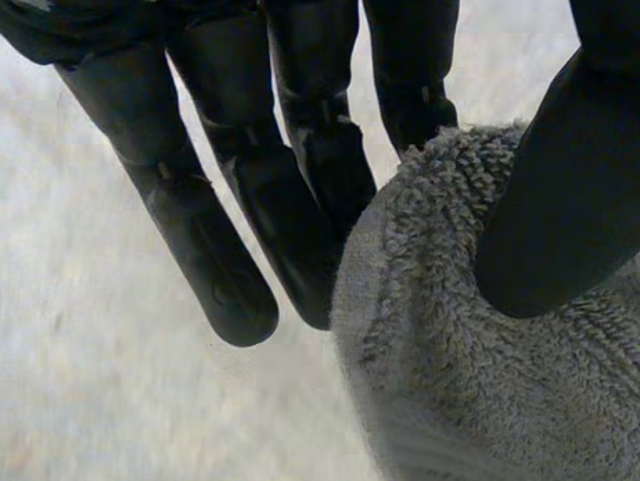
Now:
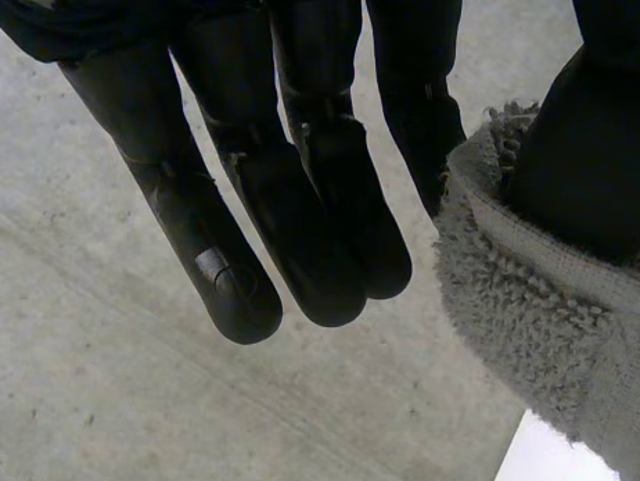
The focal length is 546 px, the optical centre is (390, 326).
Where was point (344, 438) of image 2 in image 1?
[327, 399]
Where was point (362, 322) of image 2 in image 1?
hidden
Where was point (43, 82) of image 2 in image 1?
out of view
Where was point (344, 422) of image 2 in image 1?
[331, 381]
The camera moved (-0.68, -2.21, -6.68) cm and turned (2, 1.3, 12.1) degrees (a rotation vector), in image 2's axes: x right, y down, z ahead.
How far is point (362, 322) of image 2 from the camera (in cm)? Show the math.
In image 1: hidden, so can't triangulate
Depth by eye: about 79.0 cm
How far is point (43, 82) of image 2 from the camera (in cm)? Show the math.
In image 1: out of view, so can't triangulate
Depth by eye: about 74.2 cm
